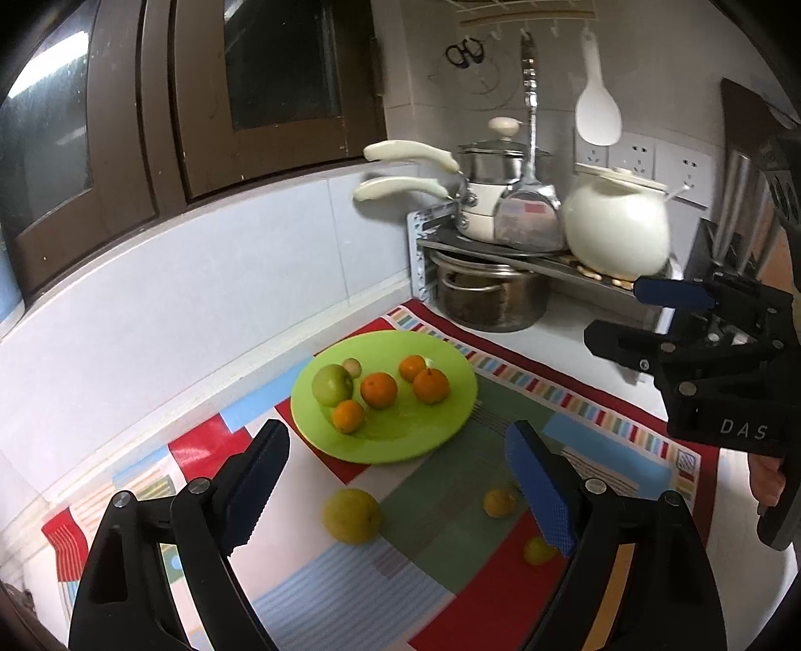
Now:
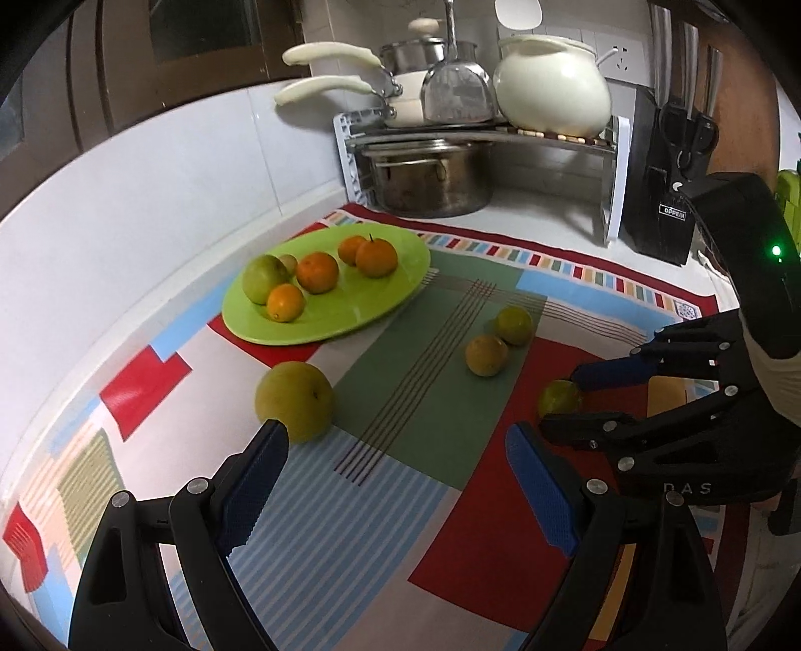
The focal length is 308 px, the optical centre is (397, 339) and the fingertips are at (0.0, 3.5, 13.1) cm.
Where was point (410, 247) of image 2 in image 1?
[461, 378]
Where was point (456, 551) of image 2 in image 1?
[443, 631]
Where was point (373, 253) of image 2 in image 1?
[428, 384]
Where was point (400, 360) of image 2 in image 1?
[435, 490]
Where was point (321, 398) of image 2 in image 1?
[374, 521]
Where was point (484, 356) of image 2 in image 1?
[496, 507]
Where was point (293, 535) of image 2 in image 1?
[337, 602]
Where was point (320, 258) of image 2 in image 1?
[382, 380]
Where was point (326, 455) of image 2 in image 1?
[369, 553]
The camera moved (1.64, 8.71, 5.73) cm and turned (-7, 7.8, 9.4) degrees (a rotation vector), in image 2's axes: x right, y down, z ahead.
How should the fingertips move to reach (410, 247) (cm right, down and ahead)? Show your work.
Match in image 1: (461, 378)
Lens distortion: small
Corrected for the turn = (461, 378) rotated by (7, -7.8, -9.4) degrees = (420, 333)
Disparity in y = 333 - 247 = 86 px
Pixels from centre = 333 - 339 = -6 px
Depth = (focal length * move down - pixels from centre * move ahead) / disparity = (308 * 8.71 - (-6) * 5.73) / 86 = (2682.68 - (-34.38)) / 86 = 2717.06 / 86 = 31.6 cm
Right of the camera ~ 1.4 cm
Down from the camera ~ -9.8 cm
Offset = (right, down, depth) - fingertips = (1.4, -9.8, 31.6) - (0.0, 3.5, 13.1) = (1.4, -13.3, 18.5) cm
Between the fingers? no
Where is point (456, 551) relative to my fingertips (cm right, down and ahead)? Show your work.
Match in image 1: (443, 631)
Lens distortion: too large to triangulate
Depth ~ 12.3 cm
Right of the camera ~ 2.9 cm
Down from the camera ~ 10.4 cm
Offset = (right, down, depth) - fingertips = (2.9, 10.4, 12.3) - (0.0, 3.5, 13.1) = (2.9, 6.9, -0.8) cm
Between the fingers? no
